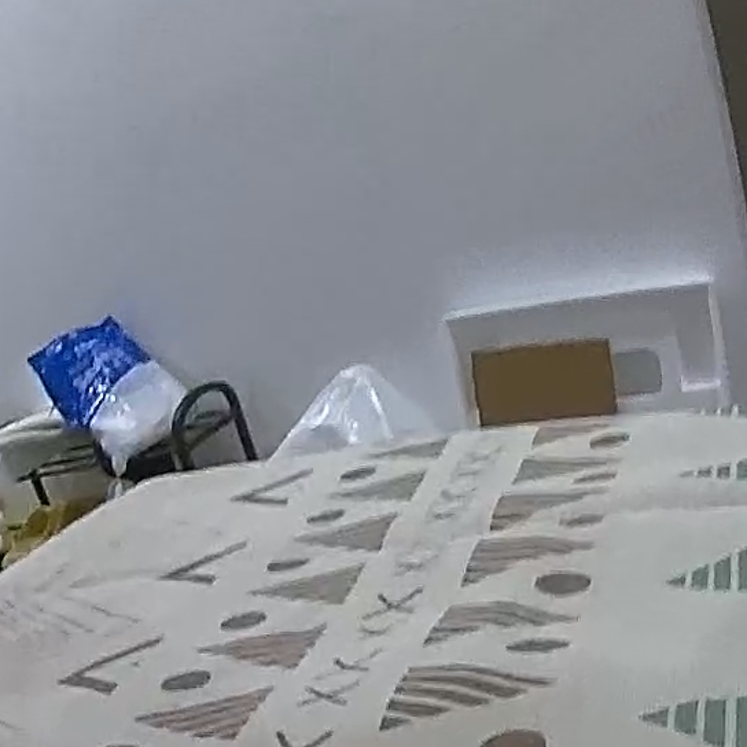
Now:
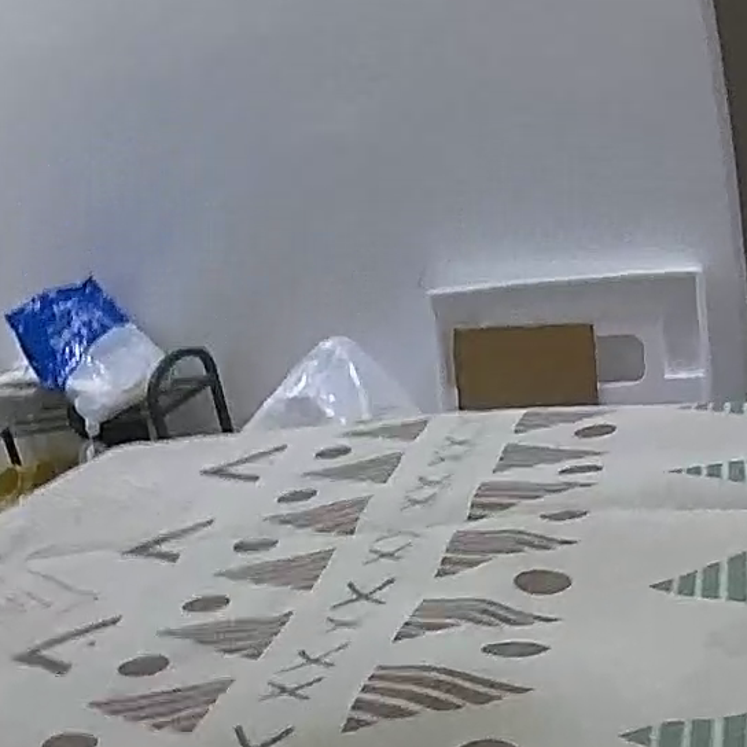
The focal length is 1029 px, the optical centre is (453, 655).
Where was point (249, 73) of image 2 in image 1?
[255, 108]
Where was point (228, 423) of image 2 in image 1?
[253, 453]
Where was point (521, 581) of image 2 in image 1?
[542, 584]
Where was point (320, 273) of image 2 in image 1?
[337, 303]
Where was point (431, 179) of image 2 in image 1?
[441, 204]
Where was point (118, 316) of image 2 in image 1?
[140, 354]
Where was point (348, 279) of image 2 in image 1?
[364, 307]
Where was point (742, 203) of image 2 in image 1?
out of view
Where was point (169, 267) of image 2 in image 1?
[187, 303]
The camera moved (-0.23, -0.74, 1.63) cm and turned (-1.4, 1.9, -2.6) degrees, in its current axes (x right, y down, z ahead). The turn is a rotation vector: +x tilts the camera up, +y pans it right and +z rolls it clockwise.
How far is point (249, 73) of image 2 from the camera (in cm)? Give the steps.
In image 1: (255, 108)
Lens distortion: too large to triangulate
Depth by eye ≈ 156.1 cm
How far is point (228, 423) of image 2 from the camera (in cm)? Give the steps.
In image 1: (253, 453)
Lens distortion: too large to triangulate
Depth by eye ≈ 195.6 cm
